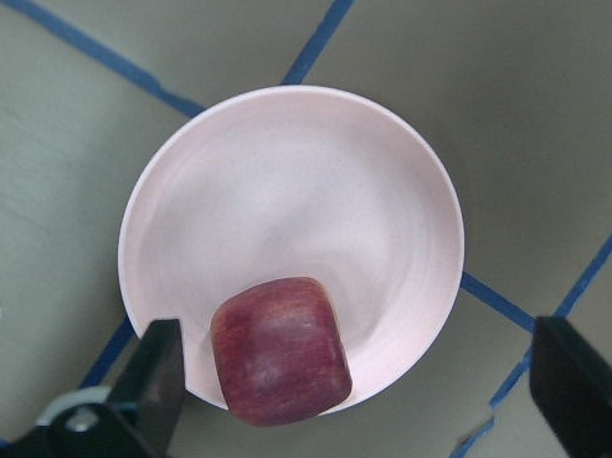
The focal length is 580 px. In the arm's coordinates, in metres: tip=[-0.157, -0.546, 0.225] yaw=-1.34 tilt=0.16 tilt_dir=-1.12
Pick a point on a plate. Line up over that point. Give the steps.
Plate: pixel (291, 180)
Going straight down, the gripper lands at: (288, 208)
Error right in the picture ≈ 0.001 m
Error up in the picture ≈ 0.017 m
Picture right, in the arm's axes = (cos(yaw), sin(yaw)) = (cos(-1.34), sin(-1.34)) = (0.229, -0.973)
Picture up, in the arm's axes = (-sin(yaw), cos(yaw)) = (0.973, 0.229)
Move = error right · picture right + error up · picture up = 0.001 · (0.229, -0.973) + 0.017 · (0.973, 0.229) = (0.017, 0.003) m
Goal = tip + move = (-0.157, -0.546) + (0.017, 0.003) = (-0.140, -0.543) m
Length of the move = √(0.017² + 0.003²) = 0.017 m
Lined up before moving (within 0.02 m)? 0.017 < 0.02, so yes
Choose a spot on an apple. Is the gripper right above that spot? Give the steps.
Apple: pixel (276, 343)
Going straight down, the gripper lands at: (288, 208)
Error right in the picture ≈ -0.014 m
Error up in the picture ≈ -0.055 m
Picture right, in the arm's axes = (cos(yaw), sin(yaw)) = (cos(-1.34), sin(-1.34)) = (0.229, -0.973)
Picture up, in the arm's axes = (-sin(yaw), cos(yaw)) = (0.973, 0.229)
Move = error right · picture right + error up · picture up = -0.014 · (0.229, -0.973) + (-0.055) · (0.973, 0.229) = (-0.057, 0.001) m
Goal = tip + move = (-0.157, -0.546) + (-0.057, 0.001) = (-0.214, -0.545) m
Length of the move = √((-0.057)² + 0.001²) = 0.057 m
Lined up (within 0.02 m)? 0.057 ≥ 0.02, so no
